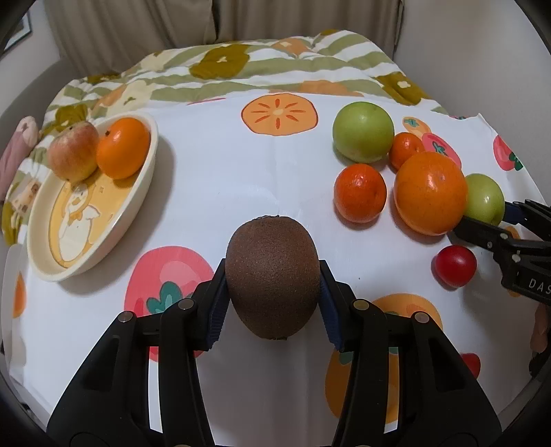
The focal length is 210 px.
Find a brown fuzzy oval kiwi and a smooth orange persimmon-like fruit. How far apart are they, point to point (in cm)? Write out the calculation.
Brown fuzzy oval kiwi: at (272, 276), depth ≈ 8.9 cm
Smooth orange persimmon-like fruit: at (122, 153), depth ≈ 13.9 cm
Gap in the image plane ≈ 14.7 cm
Depth gap = 13.9 − 8.9 = 5.0 cm
Straight-line distance = √(gap in the image plane² + depth gap²) = √(14.7² + 5.0²) = 15.5 cm
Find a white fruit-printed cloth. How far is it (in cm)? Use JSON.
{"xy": [240, 179], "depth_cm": 16.8}
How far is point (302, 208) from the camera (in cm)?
15.2
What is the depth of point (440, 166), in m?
0.108
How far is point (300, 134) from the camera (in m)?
0.193
